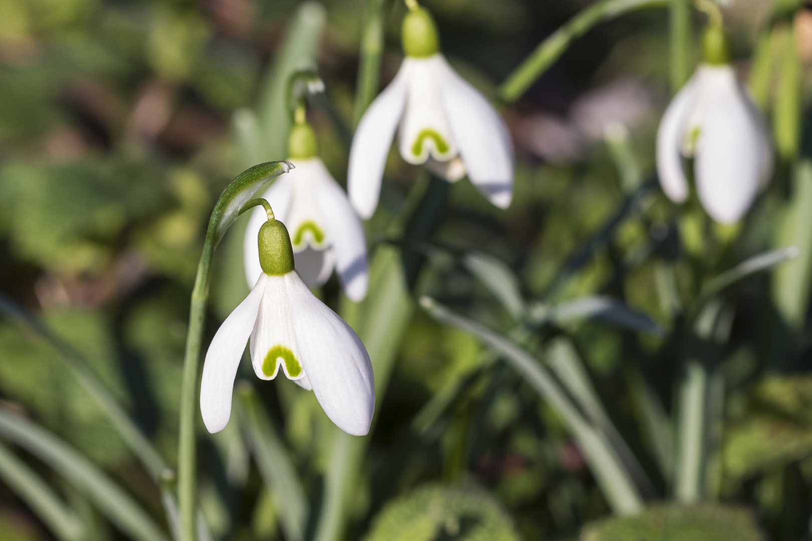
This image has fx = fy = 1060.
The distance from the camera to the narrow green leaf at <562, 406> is 0.19m.
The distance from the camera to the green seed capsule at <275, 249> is 0.13m.
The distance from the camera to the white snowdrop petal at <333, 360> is 0.13m.
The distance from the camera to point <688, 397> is 0.21m.
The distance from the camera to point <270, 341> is 0.14m.
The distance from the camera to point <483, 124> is 0.17m.
